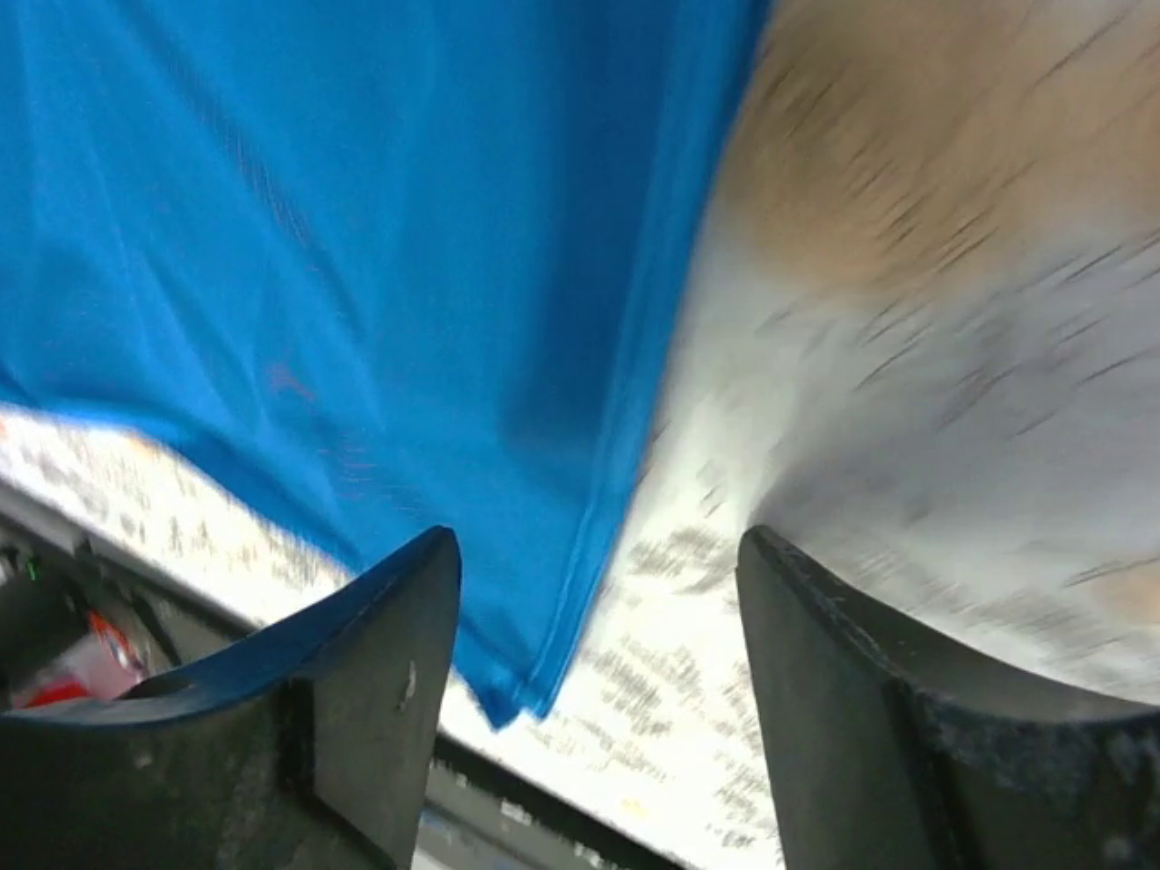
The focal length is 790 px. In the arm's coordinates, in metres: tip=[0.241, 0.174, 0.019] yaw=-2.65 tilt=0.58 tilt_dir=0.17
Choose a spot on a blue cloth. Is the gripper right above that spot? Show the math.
Blue cloth: at (298, 225)
Going straight down, the gripper lands at: (638, 492)
Gap right in the image ≈ -0.085 m
Gap up in the image ≈ 0.038 m
Image right, in the arm's axes = (cos(yaw), sin(yaw)) = (cos(-2.65), sin(-2.65)) = (-0.882, -0.472)
Image up, in the arm's axes = (-sin(yaw), cos(yaw)) = (0.472, -0.882)
Move = gap right * image right + gap up * image up = -0.085 * (-0.882, -0.472) + 0.038 * (0.472, -0.882) = (0.093, 0.007) m
New position = tip + move = (0.241, 0.174) + (0.093, 0.007) = (0.334, 0.181) m
Distance to move = sqrt(0.093^2 + 0.007^2) = 0.093 m
Lined up (within 0.02 m)? 0.093 >= 0.02, so no
